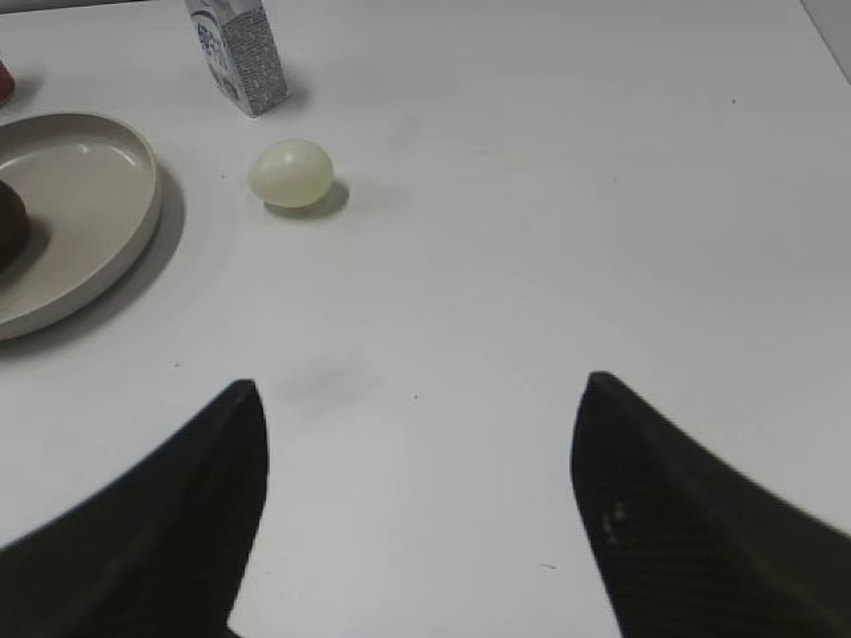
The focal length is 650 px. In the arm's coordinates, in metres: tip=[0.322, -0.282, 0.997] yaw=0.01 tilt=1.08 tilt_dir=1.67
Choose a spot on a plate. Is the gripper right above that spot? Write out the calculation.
Plate: at (80, 174)
Spot straight below the gripper: (486, 624)
Gap right in the image ≈ -0.256 m
Gap up in the image ≈ 0.287 m
Image right, in the arm's axes = (cos(yaw), sin(yaw)) = (cos(0.01), sin(0.01)) = (1.000, 0.010)
Image up, in the arm's axes = (-sin(yaw), cos(yaw)) = (-0.010, 1.000)
Move = gap right × image right + gap up × image up = -0.256 × (1.000, 0.010) + 0.287 × (-0.010, 1.000) = (-0.259, 0.284) m
Target = tip + move = (0.322, -0.282) + (-0.259, 0.284) = (0.063, 0.002) m
Length of the move = √((-0.259)² + 0.284²) = 0.384 m
Lined up (within 0.02 m)? 0.384 ≥ 0.02, so no
